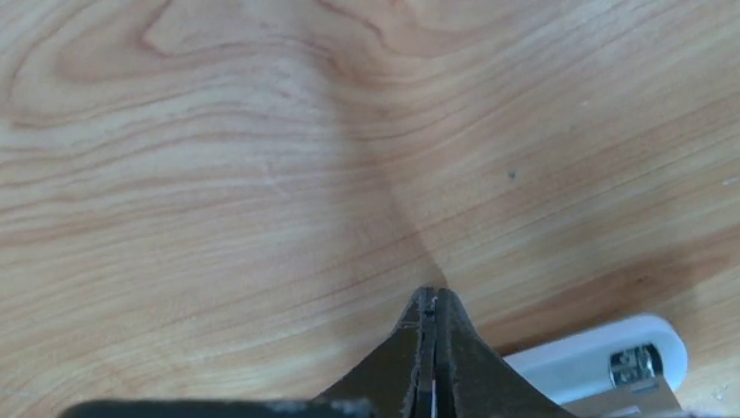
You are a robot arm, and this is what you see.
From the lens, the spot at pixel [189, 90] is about 13.3 cm away.
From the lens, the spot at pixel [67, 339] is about 16.4 cm away.
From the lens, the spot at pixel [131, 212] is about 14.6 cm away.
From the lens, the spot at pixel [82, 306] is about 15.9 cm away.
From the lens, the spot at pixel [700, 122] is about 12.5 cm away.
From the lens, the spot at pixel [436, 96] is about 12.8 cm away.
